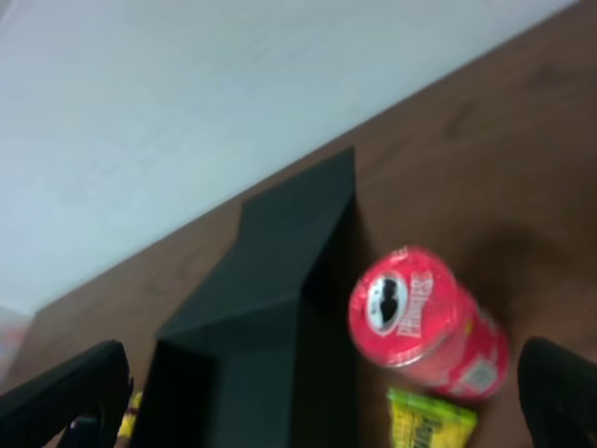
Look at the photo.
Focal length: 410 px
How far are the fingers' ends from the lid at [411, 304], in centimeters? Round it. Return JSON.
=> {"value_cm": 15}
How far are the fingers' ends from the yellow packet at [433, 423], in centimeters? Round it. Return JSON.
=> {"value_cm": 20}
